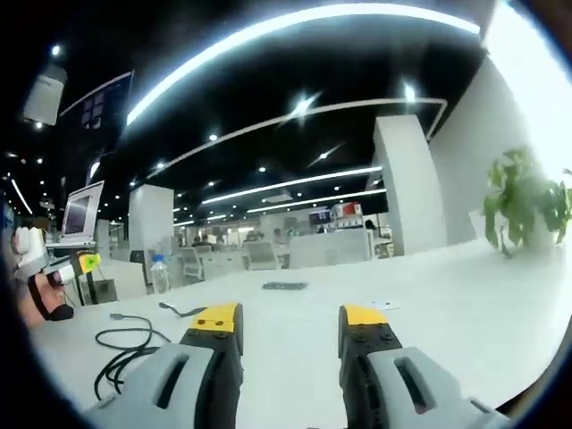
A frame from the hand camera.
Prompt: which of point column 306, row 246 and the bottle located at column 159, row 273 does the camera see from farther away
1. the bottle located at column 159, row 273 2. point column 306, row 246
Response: 2

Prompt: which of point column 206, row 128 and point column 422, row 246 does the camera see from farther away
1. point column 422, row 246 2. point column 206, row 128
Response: 2

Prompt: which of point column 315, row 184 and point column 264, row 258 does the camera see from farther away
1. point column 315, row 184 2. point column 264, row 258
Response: 1

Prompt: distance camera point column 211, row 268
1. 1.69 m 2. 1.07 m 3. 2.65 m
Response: 3

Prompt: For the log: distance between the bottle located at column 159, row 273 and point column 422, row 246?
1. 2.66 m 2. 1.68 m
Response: 1

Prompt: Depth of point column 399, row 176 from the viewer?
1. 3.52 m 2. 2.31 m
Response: 2

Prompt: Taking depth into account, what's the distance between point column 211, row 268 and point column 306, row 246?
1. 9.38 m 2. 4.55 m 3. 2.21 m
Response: 3

